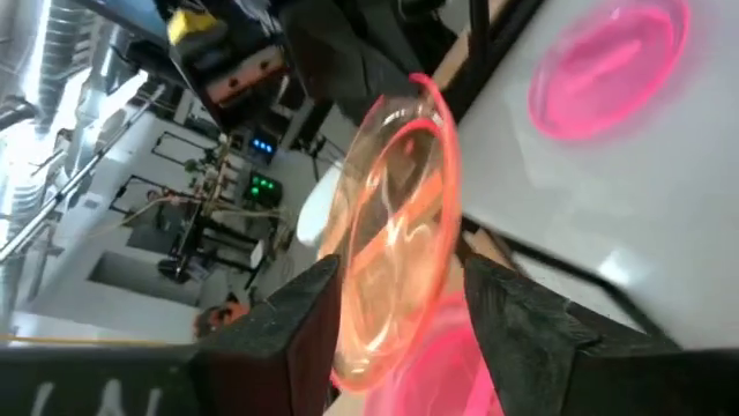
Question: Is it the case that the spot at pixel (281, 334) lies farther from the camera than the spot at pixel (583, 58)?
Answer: no

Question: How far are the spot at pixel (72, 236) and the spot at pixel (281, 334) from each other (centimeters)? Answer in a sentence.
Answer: A string stretched from the spot at pixel (72, 236) to the spot at pixel (281, 334) would measure 565.9 cm.

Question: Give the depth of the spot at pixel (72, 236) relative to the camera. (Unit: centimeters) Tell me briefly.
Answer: The depth of the spot at pixel (72, 236) is 443.3 cm.

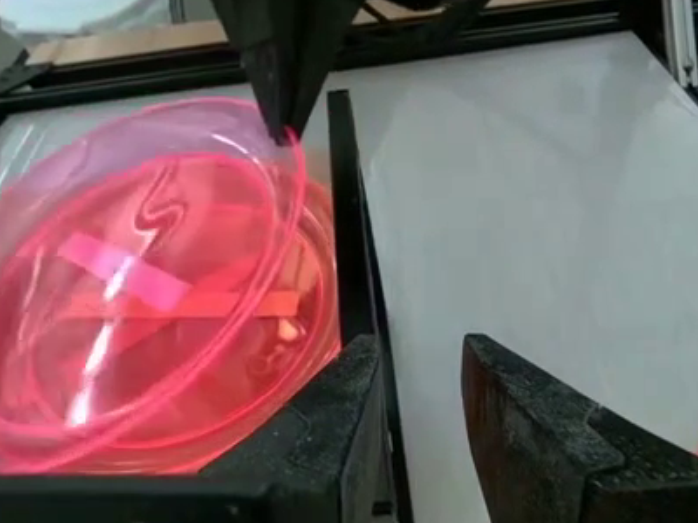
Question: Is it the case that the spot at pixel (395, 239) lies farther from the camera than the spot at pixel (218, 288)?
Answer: yes

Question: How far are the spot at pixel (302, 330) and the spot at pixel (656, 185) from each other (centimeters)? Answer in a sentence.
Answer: A string stretched from the spot at pixel (302, 330) to the spot at pixel (656, 185) would measure 37.2 cm.

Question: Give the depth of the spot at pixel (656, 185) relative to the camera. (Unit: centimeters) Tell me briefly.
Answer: The depth of the spot at pixel (656, 185) is 45.5 cm.

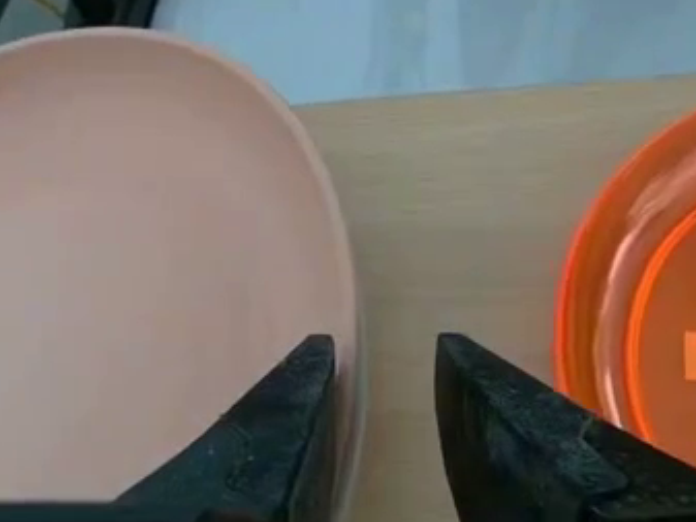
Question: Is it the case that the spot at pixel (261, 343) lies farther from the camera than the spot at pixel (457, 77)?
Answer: no

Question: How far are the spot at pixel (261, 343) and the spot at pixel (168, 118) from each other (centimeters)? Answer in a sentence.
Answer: A string stretched from the spot at pixel (261, 343) to the spot at pixel (168, 118) would measure 6.9 cm.

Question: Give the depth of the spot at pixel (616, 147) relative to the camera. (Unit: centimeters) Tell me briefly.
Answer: The depth of the spot at pixel (616, 147) is 19.0 cm.

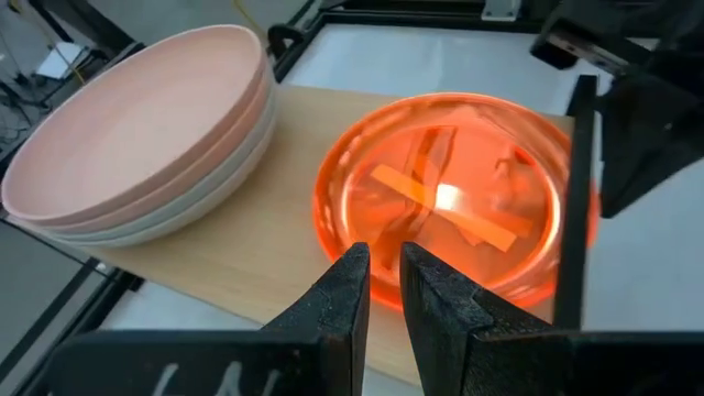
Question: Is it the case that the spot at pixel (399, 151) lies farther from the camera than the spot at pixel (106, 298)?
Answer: no

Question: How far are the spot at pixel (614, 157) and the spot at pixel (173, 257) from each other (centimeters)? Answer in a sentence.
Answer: A string stretched from the spot at pixel (614, 157) to the spot at pixel (173, 257) would measure 28.9 cm.

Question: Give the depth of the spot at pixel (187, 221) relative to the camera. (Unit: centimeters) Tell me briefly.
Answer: The depth of the spot at pixel (187, 221) is 22.4 cm.

